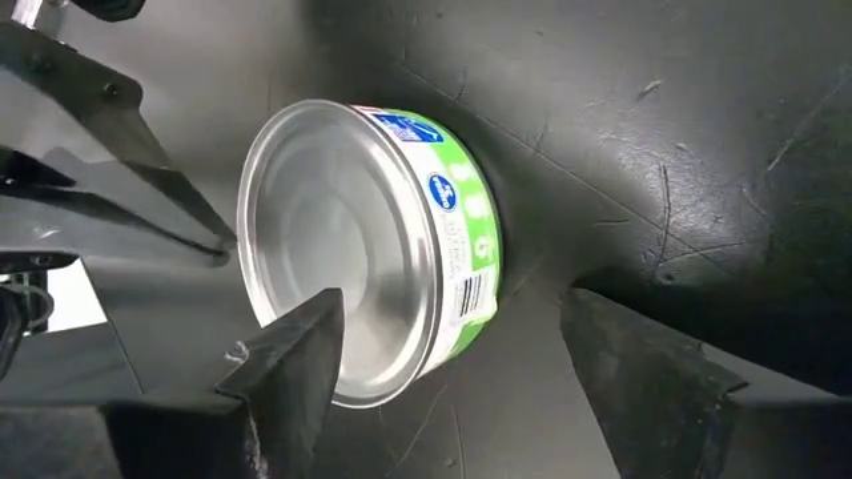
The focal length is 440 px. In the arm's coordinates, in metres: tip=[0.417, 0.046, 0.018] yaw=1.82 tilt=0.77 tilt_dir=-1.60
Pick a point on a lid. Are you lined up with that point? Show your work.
Lid: at (333, 228)
Going straight down, the gripper lands at: (464, 311)
Gap right in the picture ≈ -0.033 m
Gap up in the picture ≈ 0.020 m
Picture right, in the arm's axes = (cos(yaw), sin(yaw)) = (cos(1.82), sin(1.82)) = (-0.247, 0.969)
Picture up, in the arm's axes = (-sin(yaw), cos(yaw)) = (-0.969, -0.247)
Move = gap right × picture right + gap up × picture up = -0.033 × (-0.247, 0.969) + 0.020 × (-0.969, -0.247) = (-0.011, -0.037) m
Goal = tip + move = (0.417, 0.046) + (-0.011, -0.037) = (0.406, 0.009) m
Length of the move = √((-0.011)² + (-0.037)²) = 0.039 m
Lined up (within 0.02 m)? 0.039 ≥ 0.02, so no
